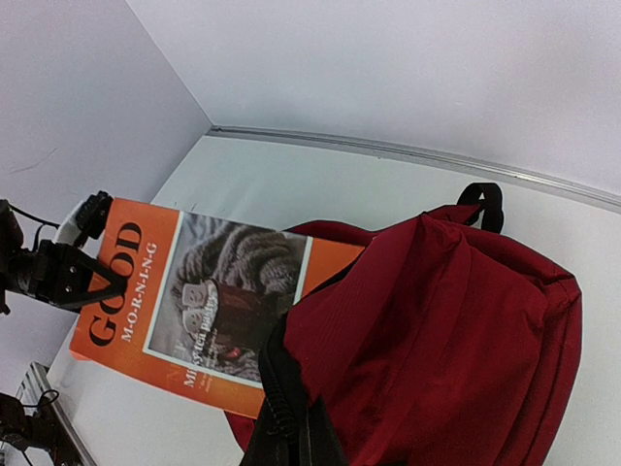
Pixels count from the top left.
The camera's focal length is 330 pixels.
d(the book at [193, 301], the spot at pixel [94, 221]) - 0.161 m
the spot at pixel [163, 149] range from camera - 0.735 m
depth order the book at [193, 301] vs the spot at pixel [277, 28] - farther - the spot at pixel [277, 28]
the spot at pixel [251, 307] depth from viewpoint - 0.288 m
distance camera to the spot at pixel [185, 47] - 0.597 m
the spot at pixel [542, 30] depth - 0.256 m
